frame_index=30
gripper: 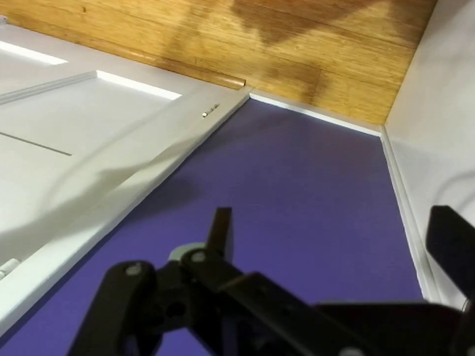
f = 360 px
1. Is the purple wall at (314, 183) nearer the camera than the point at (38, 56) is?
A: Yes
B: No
A
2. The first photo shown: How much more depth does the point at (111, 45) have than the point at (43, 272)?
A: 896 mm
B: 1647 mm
A
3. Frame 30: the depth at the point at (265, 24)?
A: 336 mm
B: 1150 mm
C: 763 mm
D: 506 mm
B
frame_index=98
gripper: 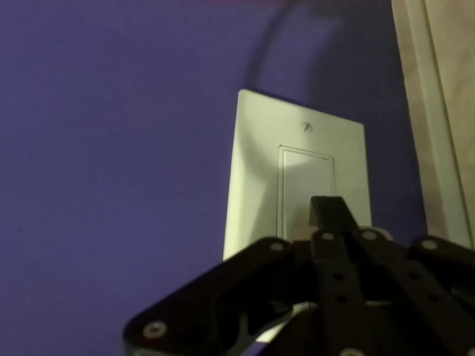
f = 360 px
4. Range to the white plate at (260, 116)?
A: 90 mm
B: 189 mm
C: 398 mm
B
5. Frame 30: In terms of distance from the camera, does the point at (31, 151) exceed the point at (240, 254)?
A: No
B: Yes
B
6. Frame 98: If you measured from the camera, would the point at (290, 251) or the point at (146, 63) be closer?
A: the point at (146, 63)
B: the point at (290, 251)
B
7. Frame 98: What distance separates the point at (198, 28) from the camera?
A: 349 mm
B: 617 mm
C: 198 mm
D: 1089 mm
C
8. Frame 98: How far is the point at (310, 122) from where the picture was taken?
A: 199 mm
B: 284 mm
A
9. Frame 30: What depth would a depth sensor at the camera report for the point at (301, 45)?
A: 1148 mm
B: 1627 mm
A
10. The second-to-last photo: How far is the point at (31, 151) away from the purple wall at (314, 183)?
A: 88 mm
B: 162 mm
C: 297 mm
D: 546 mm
D
